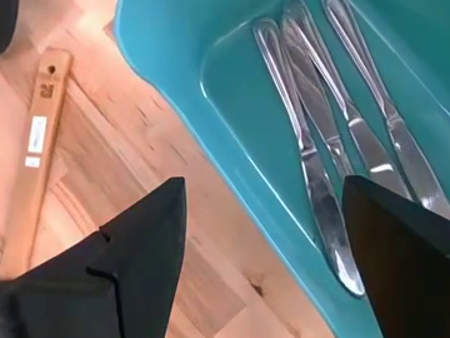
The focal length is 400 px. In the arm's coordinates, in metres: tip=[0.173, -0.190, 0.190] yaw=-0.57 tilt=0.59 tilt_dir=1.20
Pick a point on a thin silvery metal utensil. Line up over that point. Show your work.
Thin silvery metal utensil: pixel (329, 219)
Spot straight below the gripper: (279, 204)
Error right in the image ≈ 0.036 m
Error up in the image ≈ -0.011 m
Image right, in the arm's axes = (cos(yaw), sin(yaw)) = (cos(-0.57), sin(-0.57)) = (0.842, -0.540)
Image up, in the arm's axes = (-sin(yaw), cos(yaw)) = (0.540, 0.842)
Move = error right × image right + error up × image up = 0.036 × (0.842, -0.540) + (-0.011) × (0.540, 0.842) = (0.024, -0.029) m
Goal = tip + move = (0.173, -0.190) + (0.024, -0.029) = (0.197, -0.219) m
Length of the move = √(0.024² + (-0.029)²) = 0.038 m
Lined up already (within 0.02 m)? 0.038 ≥ 0.02, so no
